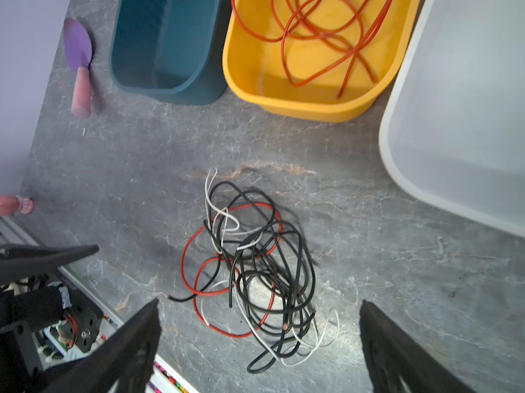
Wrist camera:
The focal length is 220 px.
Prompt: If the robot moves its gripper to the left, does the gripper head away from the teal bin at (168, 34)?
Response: No.

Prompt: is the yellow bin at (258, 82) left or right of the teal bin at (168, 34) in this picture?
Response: Right.

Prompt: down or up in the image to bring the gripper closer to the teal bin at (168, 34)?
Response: Up.

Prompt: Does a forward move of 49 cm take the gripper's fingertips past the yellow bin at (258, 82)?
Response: Yes.

